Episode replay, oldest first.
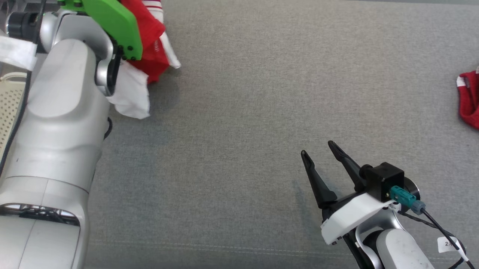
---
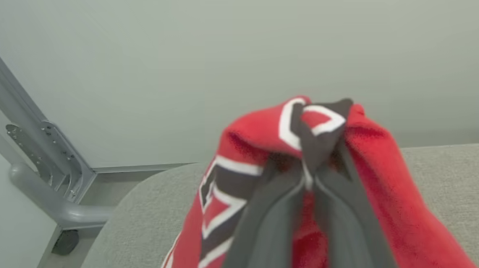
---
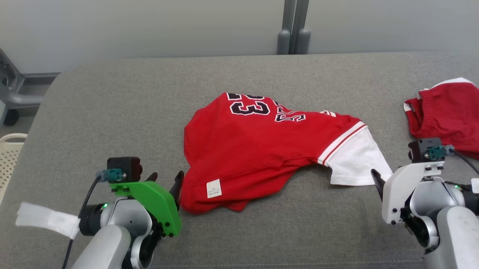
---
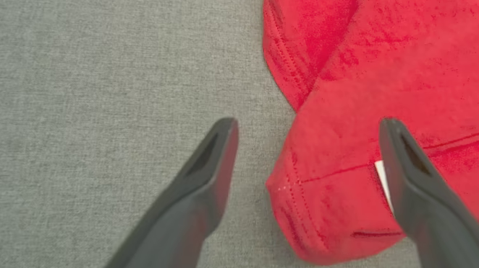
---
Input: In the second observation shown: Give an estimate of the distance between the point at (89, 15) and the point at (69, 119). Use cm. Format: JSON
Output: {"estimate_cm": 29.7}
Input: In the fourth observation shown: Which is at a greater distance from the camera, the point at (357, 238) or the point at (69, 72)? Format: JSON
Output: {"estimate": "point at (69, 72)"}
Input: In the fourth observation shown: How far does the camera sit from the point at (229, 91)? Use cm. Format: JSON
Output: {"estimate_cm": 22.8}
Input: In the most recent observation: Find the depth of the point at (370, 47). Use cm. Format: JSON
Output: {"estimate_cm": 20.2}
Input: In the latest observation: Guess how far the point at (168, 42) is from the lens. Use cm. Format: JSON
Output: {"estimate_cm": 23.9}
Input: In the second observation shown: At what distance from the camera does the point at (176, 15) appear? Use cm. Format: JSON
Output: {"estimate_cm": 60.5}
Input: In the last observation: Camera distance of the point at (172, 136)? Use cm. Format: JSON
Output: {"estimate_cm": 21.6}
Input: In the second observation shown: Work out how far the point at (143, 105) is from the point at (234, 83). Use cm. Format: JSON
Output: {"estimate_cm": 21.2}
